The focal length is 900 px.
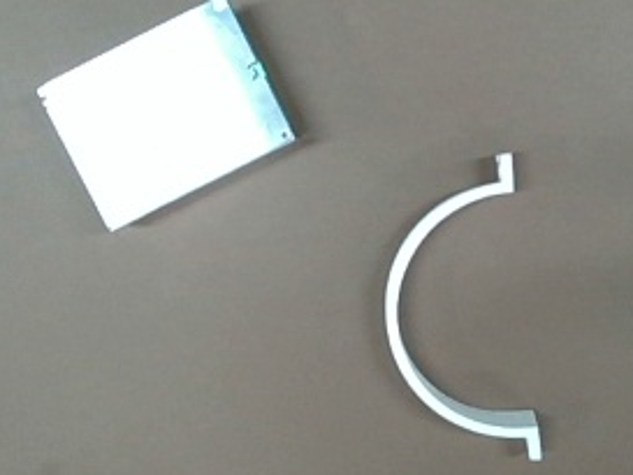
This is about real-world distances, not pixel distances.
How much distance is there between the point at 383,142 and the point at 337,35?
75 millimetres

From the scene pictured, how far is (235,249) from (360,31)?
6.48 inches

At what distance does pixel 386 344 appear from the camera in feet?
1.970

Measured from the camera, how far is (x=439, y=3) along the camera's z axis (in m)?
0.572

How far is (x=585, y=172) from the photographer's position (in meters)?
0.578

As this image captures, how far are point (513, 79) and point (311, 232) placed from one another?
16.5 centimetres

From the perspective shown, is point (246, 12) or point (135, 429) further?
point (135, 429)

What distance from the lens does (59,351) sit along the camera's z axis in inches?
24.27

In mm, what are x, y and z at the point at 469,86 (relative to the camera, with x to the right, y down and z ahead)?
(100, -98, 577)

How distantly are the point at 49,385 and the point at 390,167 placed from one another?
0.894 ft

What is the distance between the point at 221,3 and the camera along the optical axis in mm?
544

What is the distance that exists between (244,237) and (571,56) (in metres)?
0.244

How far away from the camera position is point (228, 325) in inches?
23.88

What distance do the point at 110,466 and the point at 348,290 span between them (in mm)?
203

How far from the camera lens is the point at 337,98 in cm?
58.4

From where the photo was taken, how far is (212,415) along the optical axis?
61.5 centimetres

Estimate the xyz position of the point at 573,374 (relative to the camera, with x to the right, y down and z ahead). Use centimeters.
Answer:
(17.2, 9.1, 59.4)

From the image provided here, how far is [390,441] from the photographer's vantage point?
0.608m

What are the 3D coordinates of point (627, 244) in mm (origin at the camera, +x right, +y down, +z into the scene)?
(205, 5, 581)
